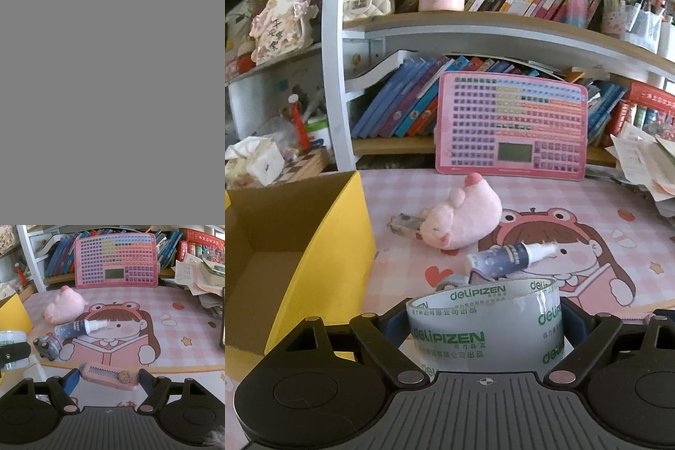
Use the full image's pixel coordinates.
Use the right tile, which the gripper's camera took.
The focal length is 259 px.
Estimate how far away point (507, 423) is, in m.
0.04
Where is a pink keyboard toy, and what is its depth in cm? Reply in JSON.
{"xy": [511, 128], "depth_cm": 49.0}
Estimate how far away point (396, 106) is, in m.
0.51
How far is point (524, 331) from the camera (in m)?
0.10
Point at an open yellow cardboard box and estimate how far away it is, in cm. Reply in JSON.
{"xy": [324, 256], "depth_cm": 17.9}
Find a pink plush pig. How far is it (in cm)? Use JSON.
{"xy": [463, 218], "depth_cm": 30.7}
